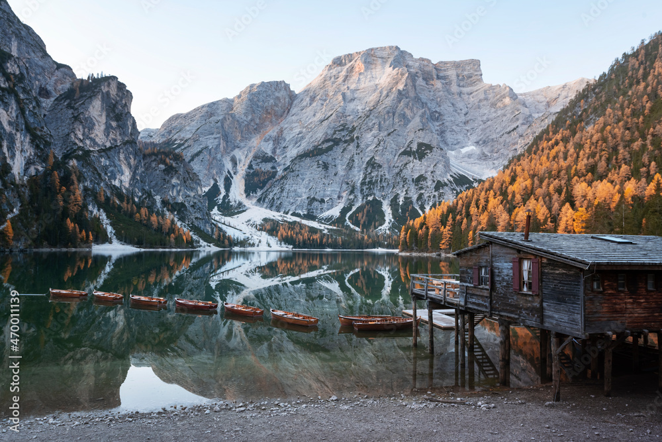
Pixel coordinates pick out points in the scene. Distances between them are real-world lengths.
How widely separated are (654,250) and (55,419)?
98.3 ft

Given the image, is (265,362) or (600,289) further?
(265,362)

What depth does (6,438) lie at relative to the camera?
15.4 meters

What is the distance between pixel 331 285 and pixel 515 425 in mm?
60880

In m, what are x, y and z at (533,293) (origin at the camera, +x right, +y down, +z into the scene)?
(10.27, 3.65, 19.73)

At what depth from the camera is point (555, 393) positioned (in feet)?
60.2

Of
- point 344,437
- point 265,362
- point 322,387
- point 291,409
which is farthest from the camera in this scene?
point 265,362

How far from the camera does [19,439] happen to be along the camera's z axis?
602 inches

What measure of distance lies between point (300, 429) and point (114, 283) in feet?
209

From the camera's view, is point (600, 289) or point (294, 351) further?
point (294, 351)

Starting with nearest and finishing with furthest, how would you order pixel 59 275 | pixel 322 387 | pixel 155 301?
pixel 322 387 < pixel 155 301 < pixel 59 275

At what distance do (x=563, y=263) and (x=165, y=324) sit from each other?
1443 inches

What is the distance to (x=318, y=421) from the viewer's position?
16938mm

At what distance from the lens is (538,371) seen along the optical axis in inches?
985

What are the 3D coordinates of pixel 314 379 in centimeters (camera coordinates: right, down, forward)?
(-105, 984, 2425)

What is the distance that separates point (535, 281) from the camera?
19578 mm

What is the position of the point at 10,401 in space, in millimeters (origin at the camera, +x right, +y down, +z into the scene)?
(-15980, 9023, 19469)

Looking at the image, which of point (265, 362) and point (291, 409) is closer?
point (291, 409)

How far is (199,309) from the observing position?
4684 cm

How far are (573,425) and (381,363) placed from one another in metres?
13.7

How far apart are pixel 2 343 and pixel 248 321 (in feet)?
66.7

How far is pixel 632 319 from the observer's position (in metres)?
18.2

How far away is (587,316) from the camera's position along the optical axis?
1752 cm
